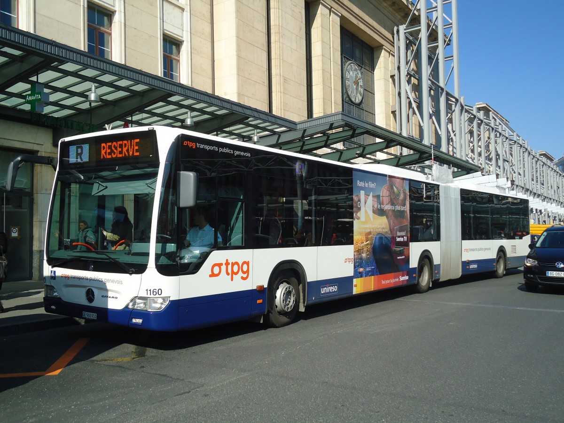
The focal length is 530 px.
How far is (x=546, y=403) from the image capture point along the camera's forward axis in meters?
4.88

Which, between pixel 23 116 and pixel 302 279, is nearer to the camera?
pixel 302 279

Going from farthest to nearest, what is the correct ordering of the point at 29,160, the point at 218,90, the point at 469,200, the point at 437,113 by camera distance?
the point at 437,113
the point at 218,90
the point at 469,200
the point at 29,160

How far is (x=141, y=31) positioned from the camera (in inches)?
690

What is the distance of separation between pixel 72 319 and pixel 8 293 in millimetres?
3697

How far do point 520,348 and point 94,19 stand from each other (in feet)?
49.0

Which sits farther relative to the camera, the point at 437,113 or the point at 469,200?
the point at 437,113

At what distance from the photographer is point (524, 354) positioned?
267 inches

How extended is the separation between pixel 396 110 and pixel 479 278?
20.6 meters

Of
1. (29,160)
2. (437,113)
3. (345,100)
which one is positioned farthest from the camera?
(437,113)

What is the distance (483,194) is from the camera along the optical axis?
672 inches

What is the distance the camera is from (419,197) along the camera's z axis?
13.4 meters

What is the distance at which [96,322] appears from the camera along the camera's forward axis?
9242 mm

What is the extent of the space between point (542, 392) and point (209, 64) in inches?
702

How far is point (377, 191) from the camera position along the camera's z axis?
11.5 m

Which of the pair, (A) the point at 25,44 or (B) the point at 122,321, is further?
(A) the point at 25,44

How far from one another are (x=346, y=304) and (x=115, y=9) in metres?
11.7

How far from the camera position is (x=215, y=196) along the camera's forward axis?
291 inches

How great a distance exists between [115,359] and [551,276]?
10575 millimetres

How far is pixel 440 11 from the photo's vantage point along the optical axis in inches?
1473

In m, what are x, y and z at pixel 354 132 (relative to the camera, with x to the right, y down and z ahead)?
(2.32, -2.53, 17.19)

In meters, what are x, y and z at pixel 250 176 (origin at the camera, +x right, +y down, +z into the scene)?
(-0.47, -0.53, 8.05)

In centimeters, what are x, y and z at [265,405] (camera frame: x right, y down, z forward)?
(-14, 172, 473)
